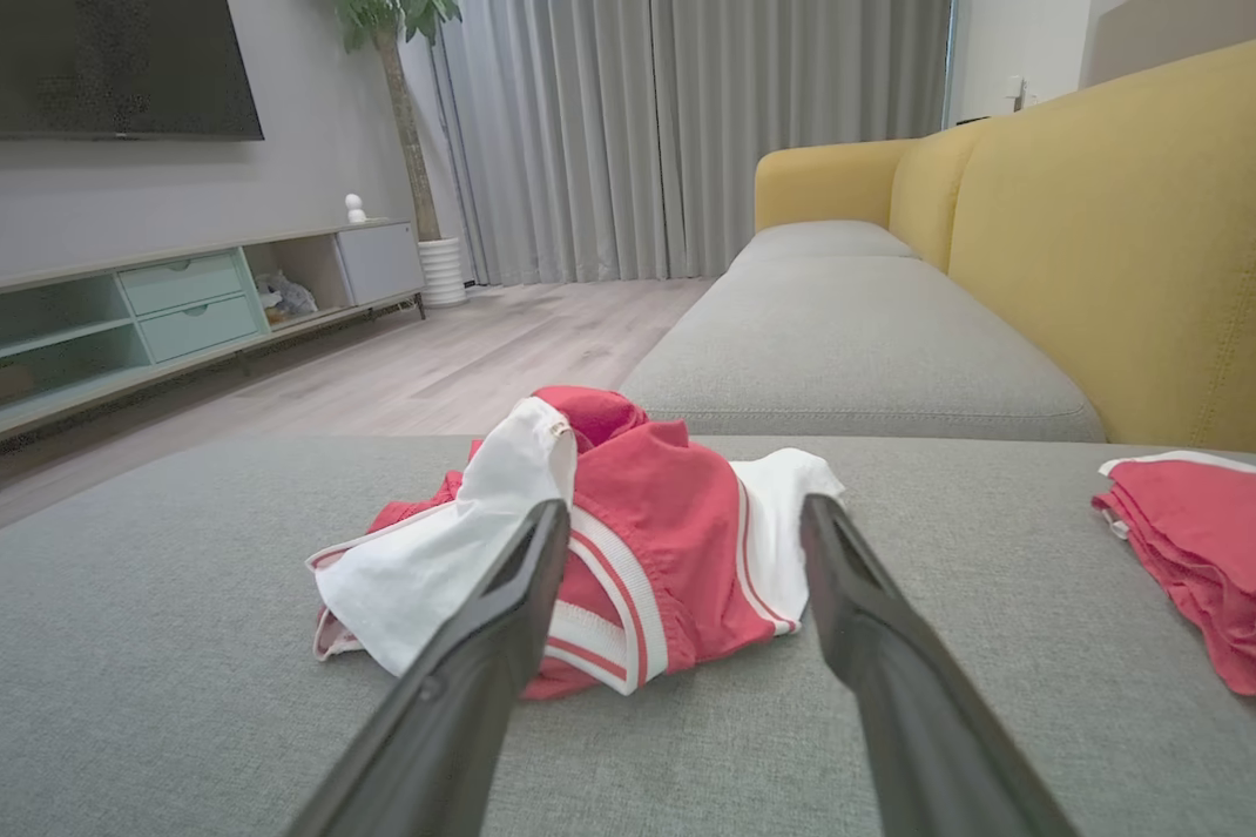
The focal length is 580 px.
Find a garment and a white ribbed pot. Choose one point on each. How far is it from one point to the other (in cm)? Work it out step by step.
Garment: at (683, 579), depth ≈ 23.1 cm
White ribbed pot: at (444, 295), depth ≈ 322.5 cm
Difference across the image ≈ 165.9 cm
Depth difference = 322.5 - 23.1 = 299.4 cm
Distance = √(difference across the image² + depth difference²) = √(165.9² + 299.4²) = 342.3 cm
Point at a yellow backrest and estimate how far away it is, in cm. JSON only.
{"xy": [1189, 213], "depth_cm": 51.0}
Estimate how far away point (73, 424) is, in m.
1.828
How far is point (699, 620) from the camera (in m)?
0.231
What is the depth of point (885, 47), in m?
2.955
